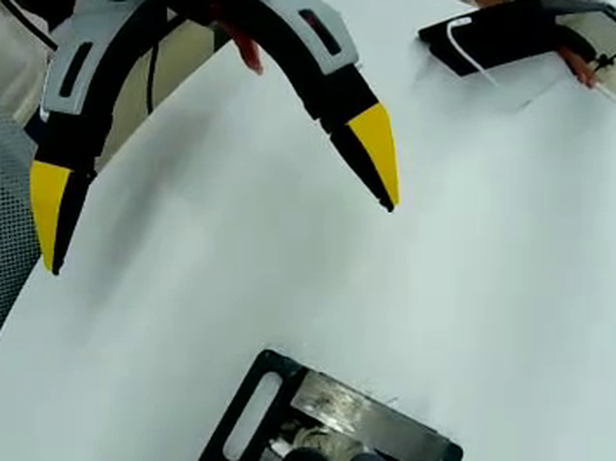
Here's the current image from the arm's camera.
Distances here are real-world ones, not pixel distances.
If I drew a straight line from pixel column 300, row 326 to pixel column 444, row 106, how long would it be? My estimate is 22.8 cm.
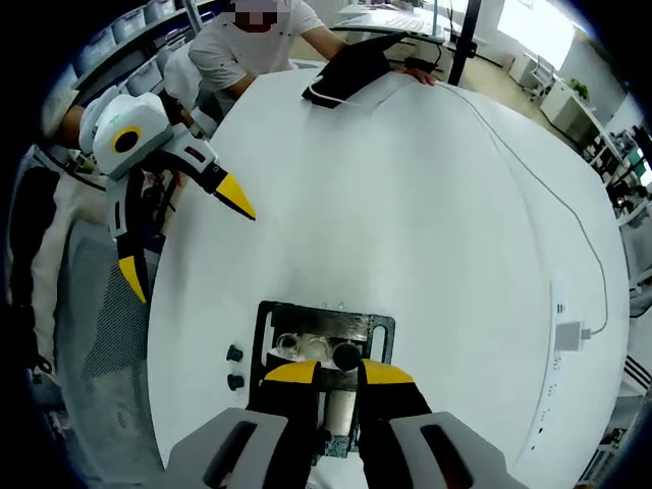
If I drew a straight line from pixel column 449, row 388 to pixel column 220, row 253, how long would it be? My estimate is 29.7 cm.
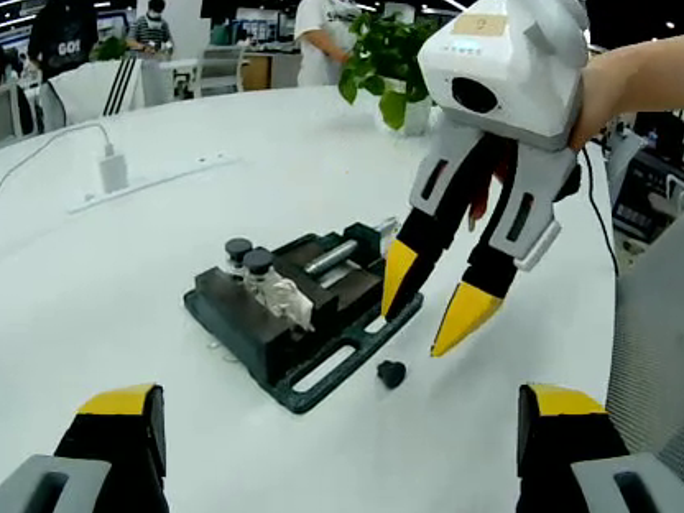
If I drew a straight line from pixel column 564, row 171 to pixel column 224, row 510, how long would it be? My estimate is 24.1 cm.
